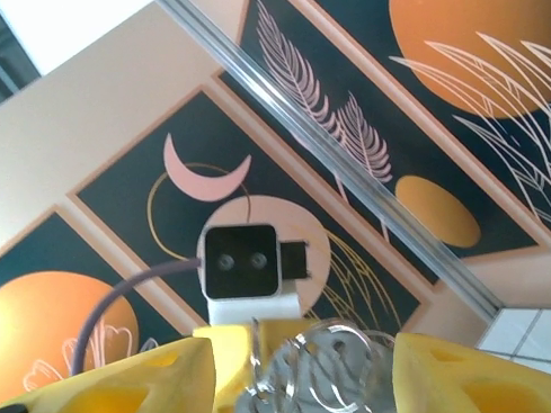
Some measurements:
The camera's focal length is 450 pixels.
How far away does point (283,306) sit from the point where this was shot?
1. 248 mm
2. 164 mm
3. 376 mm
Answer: 1
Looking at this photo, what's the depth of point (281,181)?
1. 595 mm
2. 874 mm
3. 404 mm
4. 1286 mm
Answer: 2
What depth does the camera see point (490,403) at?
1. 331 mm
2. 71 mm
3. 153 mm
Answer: 2
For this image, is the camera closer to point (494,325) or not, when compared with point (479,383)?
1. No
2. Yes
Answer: 1
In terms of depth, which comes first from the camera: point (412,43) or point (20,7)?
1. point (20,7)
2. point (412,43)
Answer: 2
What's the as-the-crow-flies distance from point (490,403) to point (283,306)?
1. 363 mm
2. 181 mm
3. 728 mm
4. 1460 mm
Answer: 2
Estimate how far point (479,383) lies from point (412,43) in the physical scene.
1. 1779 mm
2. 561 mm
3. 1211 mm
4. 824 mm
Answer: 2
